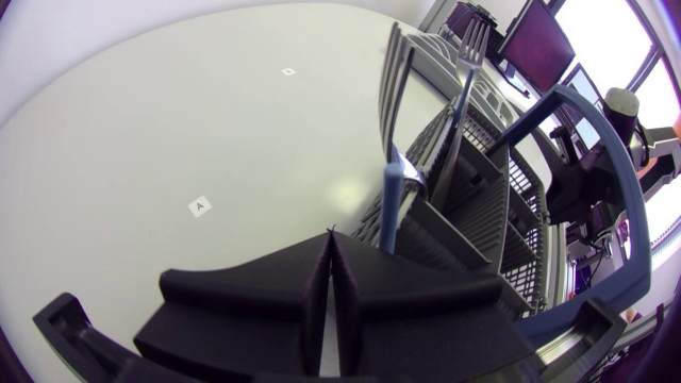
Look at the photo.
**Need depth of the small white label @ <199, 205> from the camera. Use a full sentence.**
Relative to the camera, the small white label @ <199, 205> sits at a depth of 18.8 cm.

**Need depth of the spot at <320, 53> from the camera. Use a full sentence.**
Relative to the camera, the spot at <320, 53> sits at a depth of 39.1 cm.

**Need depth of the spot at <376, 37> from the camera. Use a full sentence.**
Relative to the camera, the spot at <376, 37> sits at a depth of 53.7 cm.

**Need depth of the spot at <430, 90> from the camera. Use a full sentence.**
Relative to the camera, the spot at <430, 90> sits at a depth of 46.4 cm.

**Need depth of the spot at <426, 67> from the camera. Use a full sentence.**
Relative to the camera, the spot at <426, 67> sits at a depth of 46.6 cm.

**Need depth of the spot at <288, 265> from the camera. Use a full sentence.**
Relative to the camera, the spot at <288, 265> sits at a depth of 6.0 cm.

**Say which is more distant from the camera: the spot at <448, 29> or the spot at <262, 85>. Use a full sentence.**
For the spot at <448, 29> versus the spot at <262, 85>, the deeper object is the spot at <448, 29>.

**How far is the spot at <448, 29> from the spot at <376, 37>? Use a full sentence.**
Measured in 3D, the distance from the spot at <448, 29> to the spot at <376, 37> is 97.4 cm.

